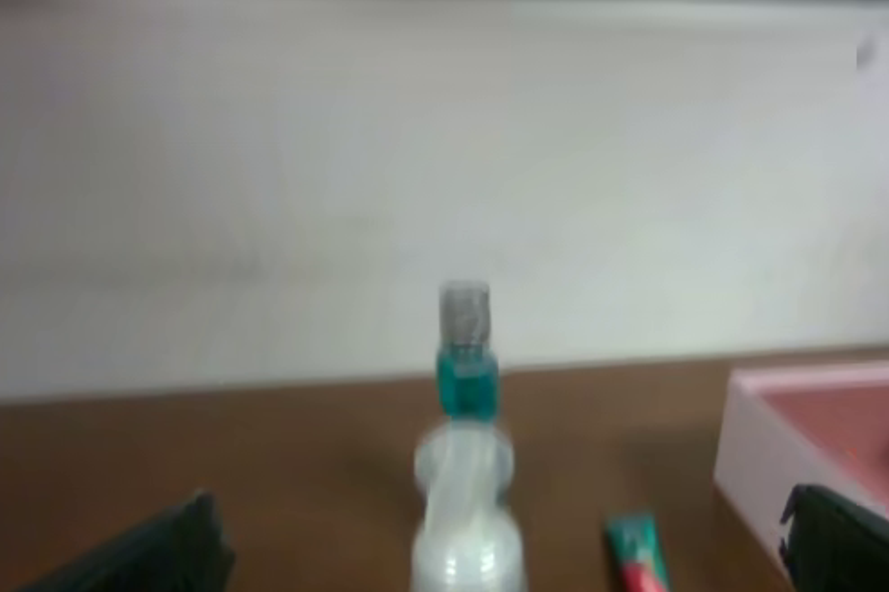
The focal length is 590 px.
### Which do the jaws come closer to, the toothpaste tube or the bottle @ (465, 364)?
The bottle.

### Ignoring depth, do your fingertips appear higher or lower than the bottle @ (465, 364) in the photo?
Lower.

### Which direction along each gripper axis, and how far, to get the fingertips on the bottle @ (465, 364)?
1.1 inches to the left, 4.3 inches down, 9.1 inches forward.

